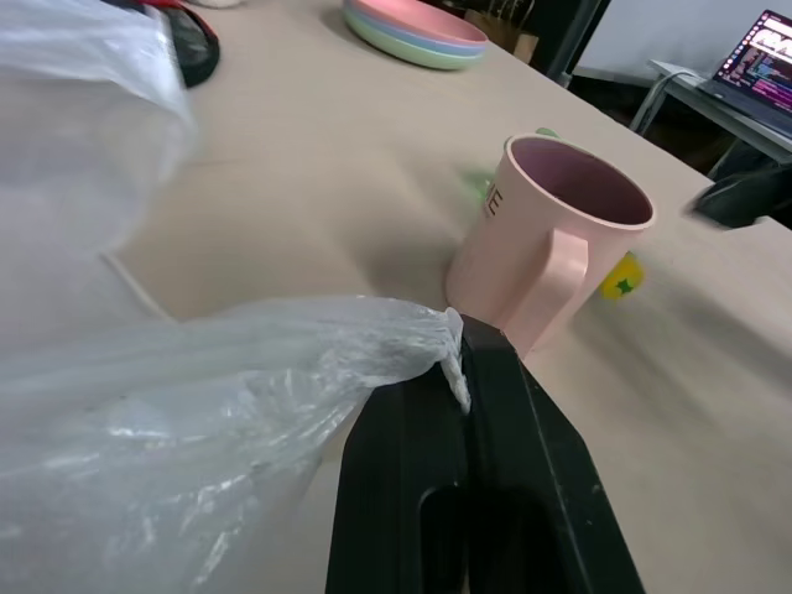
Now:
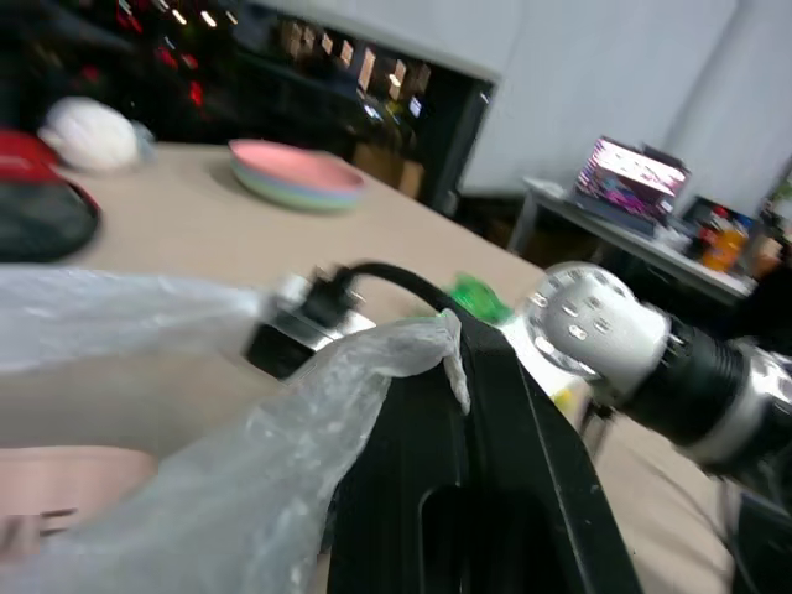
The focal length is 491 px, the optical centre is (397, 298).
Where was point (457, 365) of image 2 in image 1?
on the gripper
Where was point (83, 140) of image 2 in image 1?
out of view
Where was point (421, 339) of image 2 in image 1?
on the gripper
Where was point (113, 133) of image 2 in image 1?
out of view
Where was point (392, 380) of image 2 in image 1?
on the gripper
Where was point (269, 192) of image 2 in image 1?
[383, 40]
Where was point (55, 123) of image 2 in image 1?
out of view
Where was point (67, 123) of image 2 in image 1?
out of view
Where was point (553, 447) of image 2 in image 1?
on the gripper
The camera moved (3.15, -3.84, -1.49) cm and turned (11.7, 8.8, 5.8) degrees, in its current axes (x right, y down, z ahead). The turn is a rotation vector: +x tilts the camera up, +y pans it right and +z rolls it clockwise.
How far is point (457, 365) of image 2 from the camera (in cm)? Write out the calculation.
In image 1: it moves with the camera, so can't triangulate
Depth ≈ 7.0 cm
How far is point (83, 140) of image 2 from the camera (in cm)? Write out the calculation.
In image 1: out of view, so can't triangulate
Depth ≈ 51.9 cm
